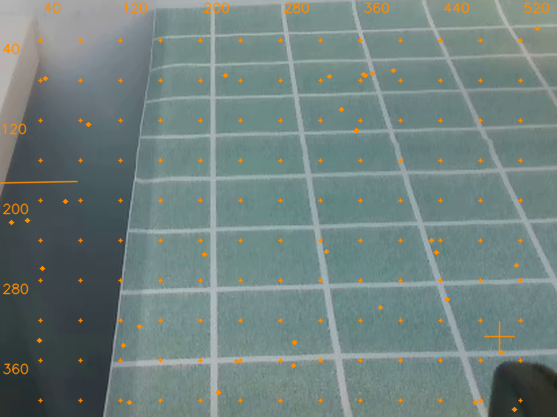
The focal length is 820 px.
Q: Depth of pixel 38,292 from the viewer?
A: 0.746m
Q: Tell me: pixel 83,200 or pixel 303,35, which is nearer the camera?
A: Pixel 303,35
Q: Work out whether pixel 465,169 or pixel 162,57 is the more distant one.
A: Pixel 162,57
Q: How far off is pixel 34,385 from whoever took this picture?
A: 0.736m
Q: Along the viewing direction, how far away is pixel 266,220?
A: 0.410m
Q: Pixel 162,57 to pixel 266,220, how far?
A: 0.185m
